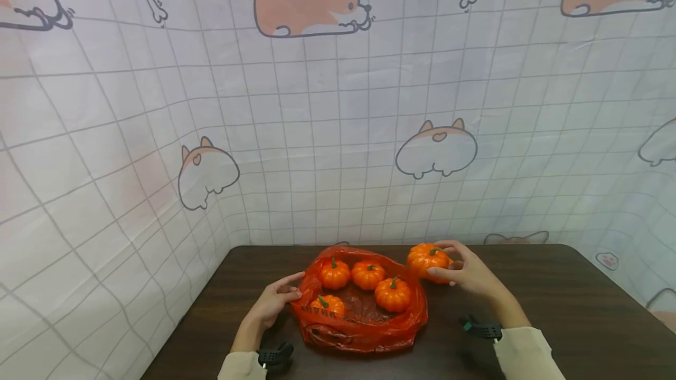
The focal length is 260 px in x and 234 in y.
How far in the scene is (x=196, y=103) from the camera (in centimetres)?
58.1

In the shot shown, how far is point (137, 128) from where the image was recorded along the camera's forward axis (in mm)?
429

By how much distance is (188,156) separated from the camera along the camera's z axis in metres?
0.568

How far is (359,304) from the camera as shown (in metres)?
0.609

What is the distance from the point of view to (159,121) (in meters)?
0.479

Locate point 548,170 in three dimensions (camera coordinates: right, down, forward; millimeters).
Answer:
(574, -59, 719)

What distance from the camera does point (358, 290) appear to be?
25.30 inches

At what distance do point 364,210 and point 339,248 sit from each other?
168mm

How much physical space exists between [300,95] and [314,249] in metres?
0.533

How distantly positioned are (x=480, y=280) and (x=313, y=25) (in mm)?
638

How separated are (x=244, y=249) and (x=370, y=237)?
412 mm

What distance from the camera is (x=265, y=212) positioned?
78.6 centimetres

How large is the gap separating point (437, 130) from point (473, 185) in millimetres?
222

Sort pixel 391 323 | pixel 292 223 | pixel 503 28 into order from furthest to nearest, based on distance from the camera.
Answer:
pixel 292 223
pixel 503 28
pixel 391 323

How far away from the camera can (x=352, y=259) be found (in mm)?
703

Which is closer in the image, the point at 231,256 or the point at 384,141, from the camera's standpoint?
the point at 384,141

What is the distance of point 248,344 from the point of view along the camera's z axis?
0.466m

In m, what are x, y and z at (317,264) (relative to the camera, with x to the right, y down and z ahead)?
(-0.051, 0.200, 0.639)

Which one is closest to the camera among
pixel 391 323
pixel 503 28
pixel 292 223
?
pixel 391 323

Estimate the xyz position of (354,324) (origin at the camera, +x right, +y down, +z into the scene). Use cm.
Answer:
(3.0, 28.2, 49.5)

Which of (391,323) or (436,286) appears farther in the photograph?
(436,286)

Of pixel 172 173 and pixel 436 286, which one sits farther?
pixel 436 286

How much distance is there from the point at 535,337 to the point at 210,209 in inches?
27.51
